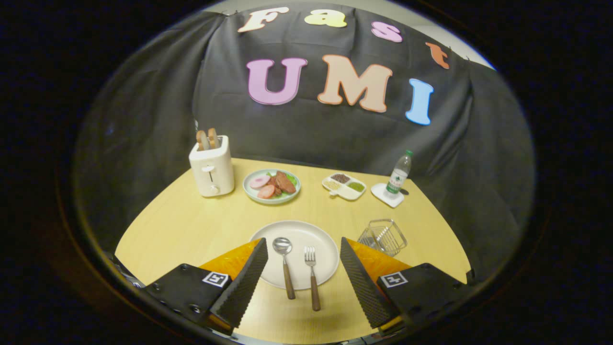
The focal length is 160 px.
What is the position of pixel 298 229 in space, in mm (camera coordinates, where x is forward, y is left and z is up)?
(401, 29, -156)

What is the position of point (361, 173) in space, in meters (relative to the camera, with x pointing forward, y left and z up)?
(0.823, -0.285, 0.033)

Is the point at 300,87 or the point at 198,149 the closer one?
the point at 198,149

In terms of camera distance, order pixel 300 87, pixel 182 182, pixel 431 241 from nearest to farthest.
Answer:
pixel 431 241
pixel 182 182
pixel 300 87

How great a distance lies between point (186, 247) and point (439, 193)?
1.384 meters

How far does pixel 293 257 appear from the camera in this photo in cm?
32.3

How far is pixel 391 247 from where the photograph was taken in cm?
35.1

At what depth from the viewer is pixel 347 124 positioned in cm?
72.5

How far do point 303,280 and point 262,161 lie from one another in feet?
2.372

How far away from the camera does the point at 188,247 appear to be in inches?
11.12

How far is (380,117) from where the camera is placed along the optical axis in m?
0.691

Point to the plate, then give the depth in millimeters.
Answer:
[330, 244], 355 millimeters

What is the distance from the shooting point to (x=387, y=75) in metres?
0.552

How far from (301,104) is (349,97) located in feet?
0.780

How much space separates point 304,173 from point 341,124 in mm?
335

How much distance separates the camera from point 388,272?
0.073m

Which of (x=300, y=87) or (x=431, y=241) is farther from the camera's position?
(x=300, y=87)

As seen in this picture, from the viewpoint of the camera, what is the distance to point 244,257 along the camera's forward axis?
0.097 meters
